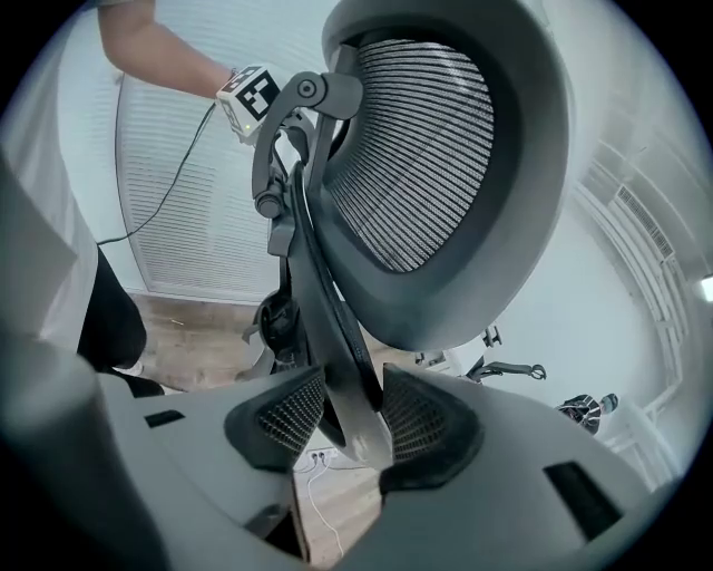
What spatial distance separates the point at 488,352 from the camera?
209.7 cm

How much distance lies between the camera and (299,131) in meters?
0.238

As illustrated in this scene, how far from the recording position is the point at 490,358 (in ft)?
6.729
